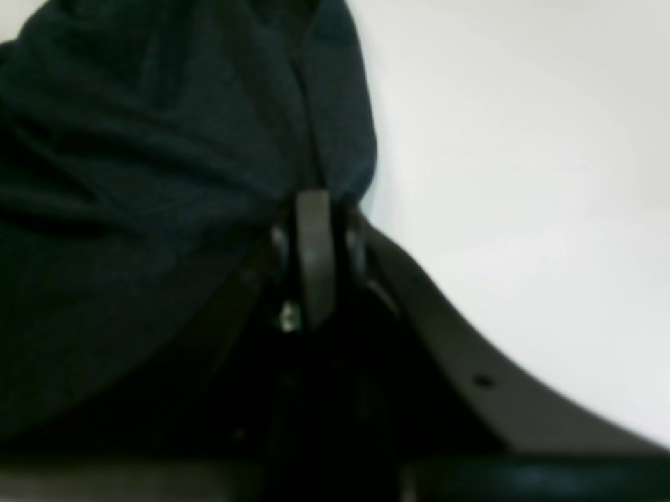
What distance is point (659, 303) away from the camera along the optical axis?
0.103m

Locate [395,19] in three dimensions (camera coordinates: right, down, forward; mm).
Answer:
(21, -80, 132)

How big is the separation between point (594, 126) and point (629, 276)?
47mm

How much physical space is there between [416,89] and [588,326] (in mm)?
87

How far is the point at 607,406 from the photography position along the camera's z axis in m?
0.098

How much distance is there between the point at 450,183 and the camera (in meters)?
0.116

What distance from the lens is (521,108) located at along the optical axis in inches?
4.73

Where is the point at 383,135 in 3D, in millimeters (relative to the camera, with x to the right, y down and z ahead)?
(15, -36, 121)

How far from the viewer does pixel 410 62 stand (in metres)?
0.127

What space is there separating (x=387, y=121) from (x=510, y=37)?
0.051 metres

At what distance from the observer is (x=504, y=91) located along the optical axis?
0.401ft

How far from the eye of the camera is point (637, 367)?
0.329ft

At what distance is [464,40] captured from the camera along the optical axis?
12.8cm

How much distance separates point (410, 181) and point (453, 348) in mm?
65

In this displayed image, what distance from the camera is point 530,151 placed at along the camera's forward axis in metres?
0.117

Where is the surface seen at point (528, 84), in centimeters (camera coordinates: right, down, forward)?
(6.2, -5.3, 12.2)

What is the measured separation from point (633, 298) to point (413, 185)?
0.221 feet

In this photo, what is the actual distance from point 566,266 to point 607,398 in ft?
0.116
